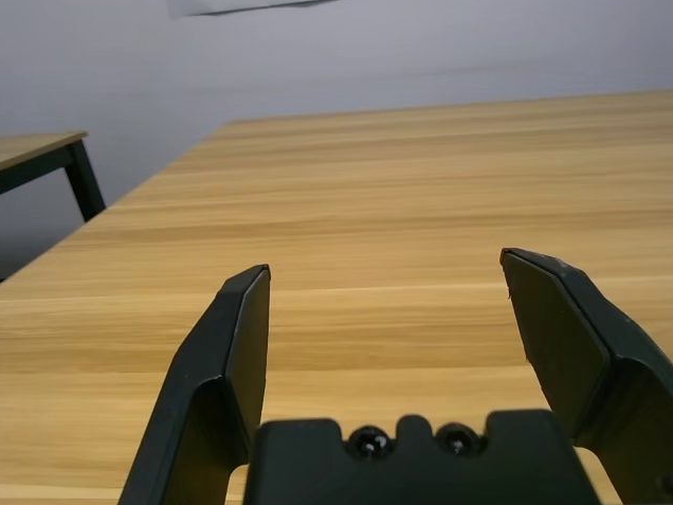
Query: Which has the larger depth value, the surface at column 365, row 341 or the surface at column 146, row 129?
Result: surface at column 146, row 129
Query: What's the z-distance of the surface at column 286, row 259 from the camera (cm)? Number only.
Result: 35.1
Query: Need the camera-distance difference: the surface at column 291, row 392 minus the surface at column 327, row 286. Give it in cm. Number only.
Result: -8.9
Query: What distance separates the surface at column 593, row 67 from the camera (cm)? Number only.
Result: 87.2
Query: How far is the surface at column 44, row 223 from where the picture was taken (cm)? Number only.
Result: 122.9
